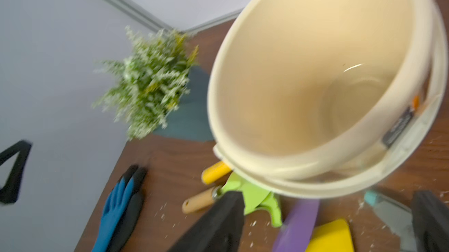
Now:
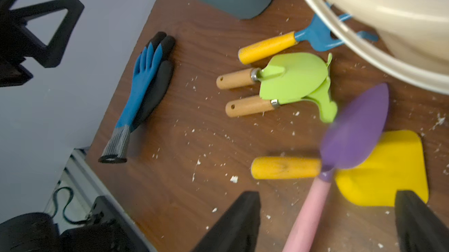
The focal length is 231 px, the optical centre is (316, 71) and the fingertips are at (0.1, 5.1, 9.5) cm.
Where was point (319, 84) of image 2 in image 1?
[268, 192]
